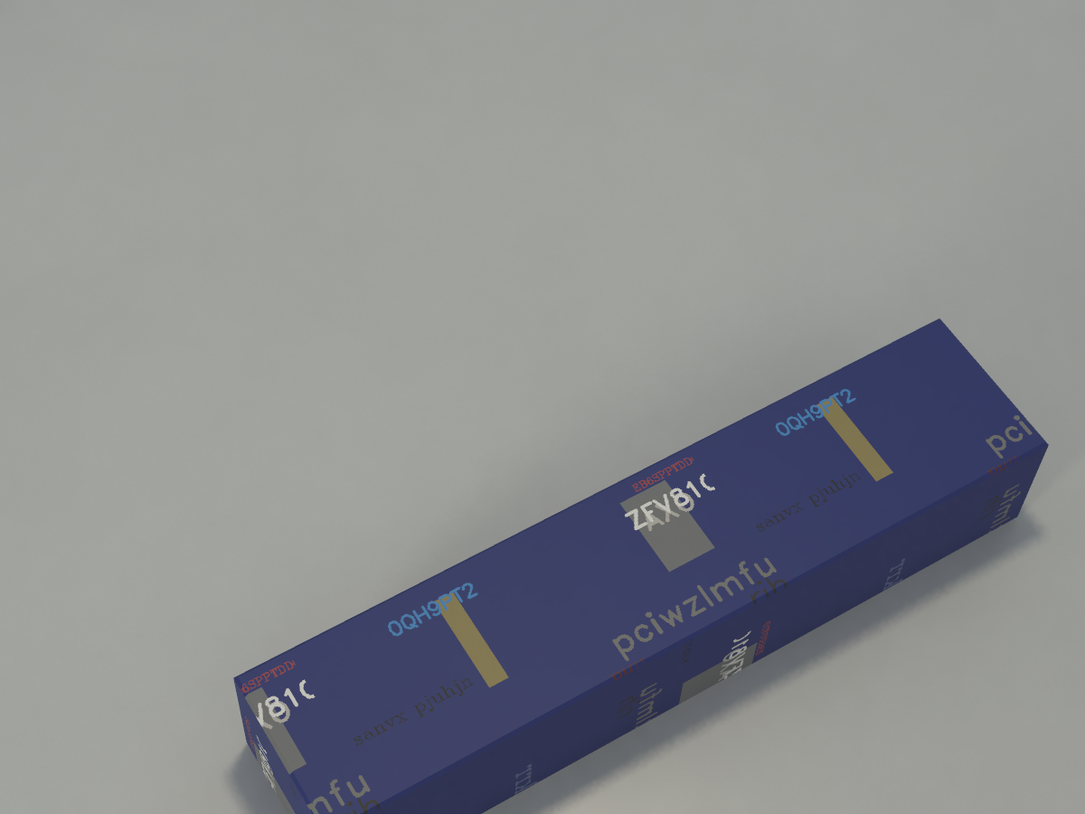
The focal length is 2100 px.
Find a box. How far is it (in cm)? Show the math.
Position in the image: (644, 591)
Edges: (273, 788), (1017, 409)
Size in pixels = sqrt((1017 - 273)^2 + (788 - 409)^2) = 835 px
Physical size: about 19.6 cm
Depth = focal length * physical size / size in pixels = 2100 * 19.6 / 835 = 49.3 cm
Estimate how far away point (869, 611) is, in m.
0.511
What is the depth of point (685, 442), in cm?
53.7
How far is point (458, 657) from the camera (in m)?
0.462
